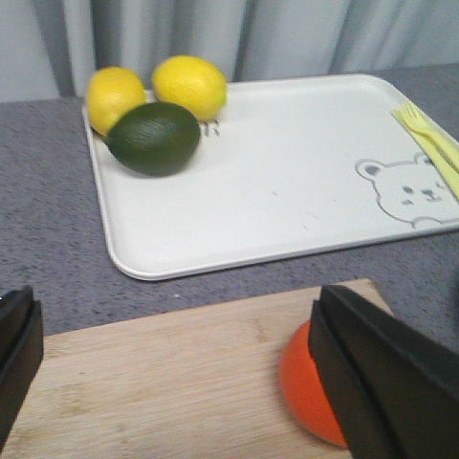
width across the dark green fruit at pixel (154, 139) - 75 mm.
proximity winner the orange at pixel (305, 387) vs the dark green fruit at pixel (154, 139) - The orange.
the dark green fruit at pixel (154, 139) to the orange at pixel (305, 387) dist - 237 mm.
